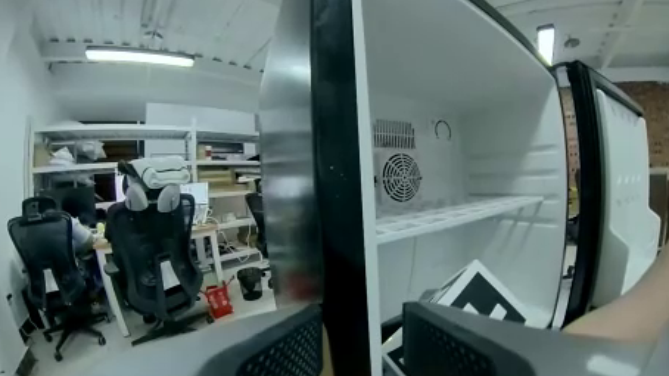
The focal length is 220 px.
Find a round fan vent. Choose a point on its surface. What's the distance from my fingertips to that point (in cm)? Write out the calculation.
Where the fingertips would meet: at (375, 294), depth ≈ 11.0 cm
Round fan vent: at (398, 176), depth ≈ 36.0 cm
Forward = object depth − fingertip depth = 36.0 − 11.0 = 25.0 cm
Right of the fingertips ≈ 5.4 cm
Down from the fingertips ≈ -8.0 cm
Total distance = √(forward² + right² + down²) = √(25.0² + 5.4² + (-8.0)²) = 26.8 cm
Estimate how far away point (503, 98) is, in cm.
33.8
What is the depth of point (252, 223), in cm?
305.6
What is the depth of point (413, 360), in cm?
8.3
